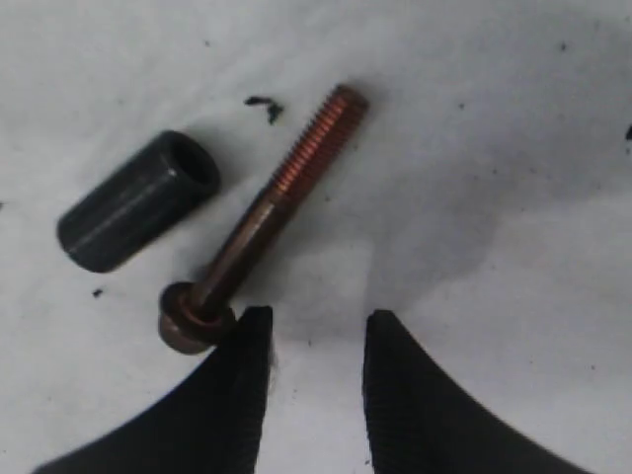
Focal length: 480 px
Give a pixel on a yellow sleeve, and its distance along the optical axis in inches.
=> I don't see the yellow sleeve anywhere in the frame.
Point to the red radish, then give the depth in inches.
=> I don't see any red radish in this image.
